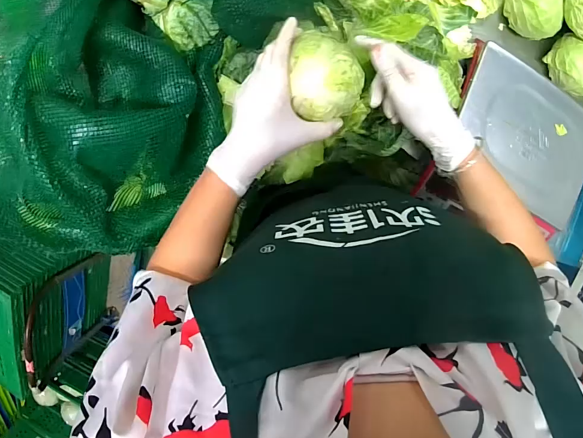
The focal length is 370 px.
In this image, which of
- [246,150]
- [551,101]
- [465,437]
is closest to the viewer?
[465,437]

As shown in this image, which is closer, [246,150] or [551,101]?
[246,150]

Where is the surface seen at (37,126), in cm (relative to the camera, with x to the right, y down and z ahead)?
(-28.2, -9.3, 32.9)

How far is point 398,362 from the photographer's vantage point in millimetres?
200

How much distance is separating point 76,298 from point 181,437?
1.092m

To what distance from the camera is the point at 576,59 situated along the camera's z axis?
470 mm

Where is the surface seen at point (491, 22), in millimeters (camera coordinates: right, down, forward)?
(391, -364, 562)

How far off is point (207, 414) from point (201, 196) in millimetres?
234

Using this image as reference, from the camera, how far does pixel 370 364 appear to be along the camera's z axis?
0.662ft

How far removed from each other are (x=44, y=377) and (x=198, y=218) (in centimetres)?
92.4

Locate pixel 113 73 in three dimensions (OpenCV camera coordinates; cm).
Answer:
(-25.9, -20.3, 46.0)

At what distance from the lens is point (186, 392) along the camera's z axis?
0.213 metres

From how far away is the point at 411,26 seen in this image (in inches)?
15.21

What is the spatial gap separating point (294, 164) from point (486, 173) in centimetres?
31.7

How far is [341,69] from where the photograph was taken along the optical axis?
35.9 cm

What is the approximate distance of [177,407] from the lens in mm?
204

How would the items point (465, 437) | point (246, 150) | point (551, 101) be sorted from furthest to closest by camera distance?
point (551, 101), point (246, 150), point (465, 437)

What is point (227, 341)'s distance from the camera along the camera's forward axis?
9.17 inches

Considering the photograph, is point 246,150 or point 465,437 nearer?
point 465,437

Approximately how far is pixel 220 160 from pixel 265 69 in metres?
0.109

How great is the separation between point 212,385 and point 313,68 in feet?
1.009

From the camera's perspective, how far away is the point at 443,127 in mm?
349
